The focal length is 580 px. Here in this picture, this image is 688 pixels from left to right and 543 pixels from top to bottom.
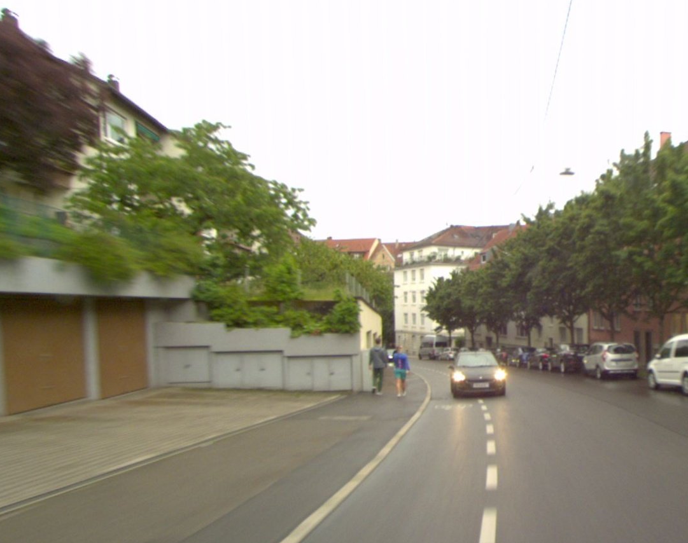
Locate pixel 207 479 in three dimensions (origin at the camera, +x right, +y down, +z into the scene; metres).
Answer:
(-1.56, 2.58, 7.78)

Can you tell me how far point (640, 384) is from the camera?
20.1 meters

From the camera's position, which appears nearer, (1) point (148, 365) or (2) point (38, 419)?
(2) point (38, 419)

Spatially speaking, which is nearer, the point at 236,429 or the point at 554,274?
the point at 236,429

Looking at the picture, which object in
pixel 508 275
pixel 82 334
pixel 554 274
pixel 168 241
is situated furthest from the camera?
pixel 508 275

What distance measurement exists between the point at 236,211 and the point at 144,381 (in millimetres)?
6808

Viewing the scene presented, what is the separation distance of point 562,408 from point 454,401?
4544 mm

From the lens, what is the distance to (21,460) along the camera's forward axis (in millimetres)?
9549

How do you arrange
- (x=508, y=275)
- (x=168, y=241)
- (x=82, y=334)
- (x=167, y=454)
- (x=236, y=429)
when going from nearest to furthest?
(x=167, y=454), (x=236, y=429), (x=82, y=334), (x=168, y=241), (x=508, y=275)

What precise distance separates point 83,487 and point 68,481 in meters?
0.42

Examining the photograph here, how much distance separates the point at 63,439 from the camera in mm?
11561

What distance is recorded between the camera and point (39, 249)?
14984 mm

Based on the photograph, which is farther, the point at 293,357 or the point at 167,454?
the point at 293,357

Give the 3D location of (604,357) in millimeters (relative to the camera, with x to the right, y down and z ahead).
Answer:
(10982, 3477, 22459)

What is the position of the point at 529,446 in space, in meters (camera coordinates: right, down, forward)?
(2.95, 2.77, 8.68)

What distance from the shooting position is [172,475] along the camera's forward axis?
26.6ft

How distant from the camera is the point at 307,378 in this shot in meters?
19.3

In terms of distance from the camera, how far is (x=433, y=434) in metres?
10.8

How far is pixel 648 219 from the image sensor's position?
22.3 m

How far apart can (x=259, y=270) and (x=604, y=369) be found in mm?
14124

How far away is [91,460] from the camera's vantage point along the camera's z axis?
942cm

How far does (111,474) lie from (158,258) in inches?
416

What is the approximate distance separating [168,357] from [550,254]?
20.2 meters
